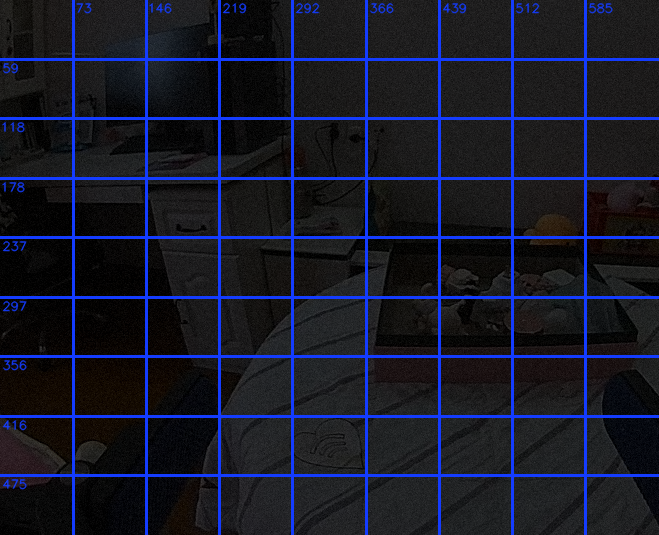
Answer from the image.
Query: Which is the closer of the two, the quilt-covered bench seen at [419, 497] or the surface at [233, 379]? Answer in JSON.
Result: {"answer": "quilt-covered bench seen at [419, 497]"}
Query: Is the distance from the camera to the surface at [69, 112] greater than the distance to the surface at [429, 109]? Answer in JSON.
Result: {"answer": true}
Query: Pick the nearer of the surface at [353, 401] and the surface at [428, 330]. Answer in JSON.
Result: {"answer": "surface at [353, 401]"}
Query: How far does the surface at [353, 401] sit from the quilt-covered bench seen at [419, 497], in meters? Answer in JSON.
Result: {"answer_m": 0.13}
